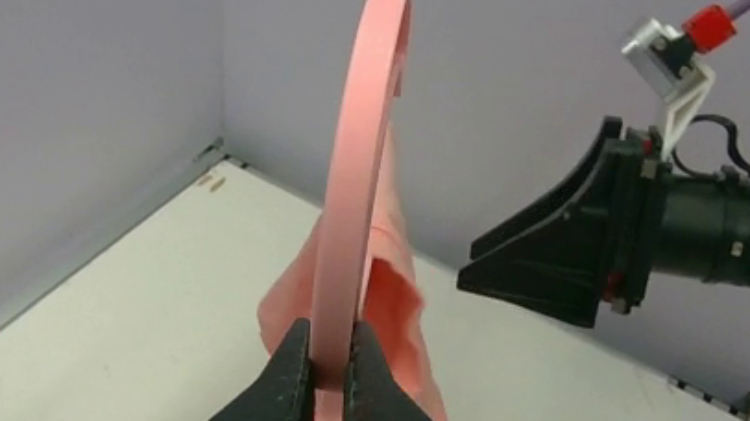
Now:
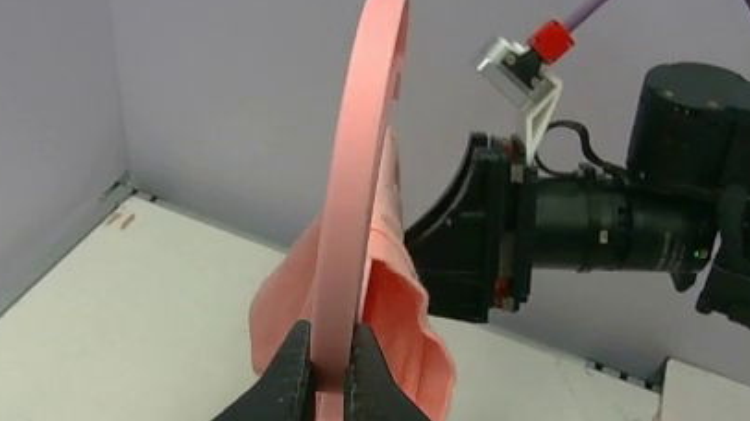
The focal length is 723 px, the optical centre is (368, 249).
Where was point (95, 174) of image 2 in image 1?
[191, 136]
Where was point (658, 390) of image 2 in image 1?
[744, 417]
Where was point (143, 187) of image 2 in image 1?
[235, 153]
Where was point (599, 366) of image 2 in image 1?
[682, 384]
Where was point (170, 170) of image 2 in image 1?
[264, 139]
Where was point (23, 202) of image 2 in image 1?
[120, 155]
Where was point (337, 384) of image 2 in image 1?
on the gripper
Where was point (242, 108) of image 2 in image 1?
[342, 82]
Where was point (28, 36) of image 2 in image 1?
out of view
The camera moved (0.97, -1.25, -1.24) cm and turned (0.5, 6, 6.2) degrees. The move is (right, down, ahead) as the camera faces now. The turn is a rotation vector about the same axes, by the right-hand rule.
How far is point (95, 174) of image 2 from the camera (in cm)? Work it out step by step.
In image 1: (191, 136)
Lens distortion: small
Without the rotation = (191, 136) rotated by (-0.5, -6, -6.2) degrees = (97, 163)
Parallax in y = 163 − 174 = -11 px
Pixels from centre = 163 − 249 = -86 px
Depth = (focal length × move down − pixels from centre × move ahead) ÷ parallax = (723 × (-1.25) − (-86) × (-1.24)) ÷ (-11) = (-903.75 − 106.64) ÷ (-11) = -1010.39 ÷ (-11) = 91.9 cm
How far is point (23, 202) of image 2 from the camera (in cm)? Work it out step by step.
In image 1: (120, 155)
Lens distortion: small
Without the rotation = (120, 155) rotated by (-0.5, -6, -6.2) degrees = (23, 190)
Parallax in y = 190 − 202 = -12 px
Pixels from centre = 190 − 249 = -59 px
Depth = (focal length × move down − pixels from centre × move ahead) ÷ parallax = (723 × (-1.25) − (-59) × (-1.24)) ÷ (-12) = (-903.75 − 73.16) ÷ (-12) = -976.91 ÷ (-12) = 81.4 cm
